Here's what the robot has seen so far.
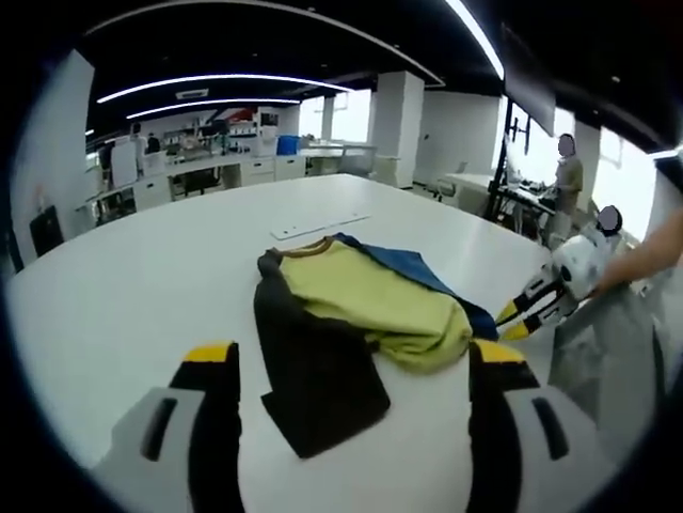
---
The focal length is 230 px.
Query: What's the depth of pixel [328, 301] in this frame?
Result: 28.0 cm
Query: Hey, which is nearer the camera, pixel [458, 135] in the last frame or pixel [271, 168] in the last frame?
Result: pixel [271, 168] in the last frame
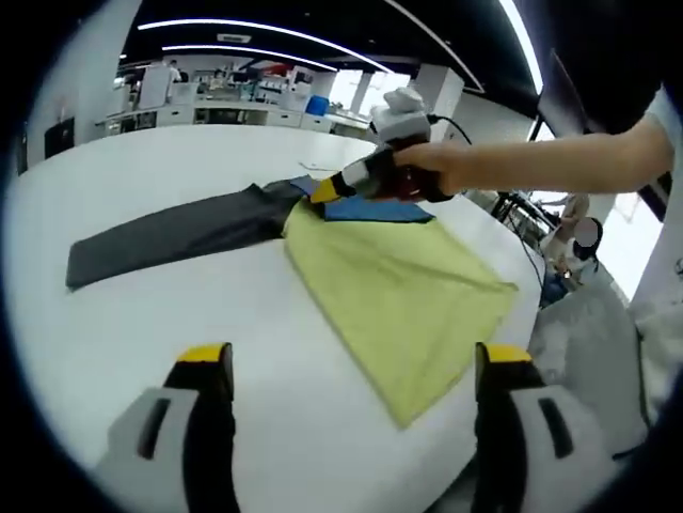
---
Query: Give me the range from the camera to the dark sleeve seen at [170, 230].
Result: 21.1 cm
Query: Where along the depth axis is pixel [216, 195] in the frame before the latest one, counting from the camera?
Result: 82.3 cm
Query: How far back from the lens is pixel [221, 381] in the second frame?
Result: 7.0 cm
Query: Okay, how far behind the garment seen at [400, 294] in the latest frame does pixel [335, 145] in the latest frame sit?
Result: 63.2 cm
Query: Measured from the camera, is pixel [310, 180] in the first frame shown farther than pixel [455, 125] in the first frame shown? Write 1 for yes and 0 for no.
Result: 0
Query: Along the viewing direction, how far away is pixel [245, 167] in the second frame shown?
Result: 42.9 cm
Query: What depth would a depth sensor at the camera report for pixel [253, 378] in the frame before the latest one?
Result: 20.4 cm
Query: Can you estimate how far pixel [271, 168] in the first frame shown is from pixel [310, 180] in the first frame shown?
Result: 147.5 cm
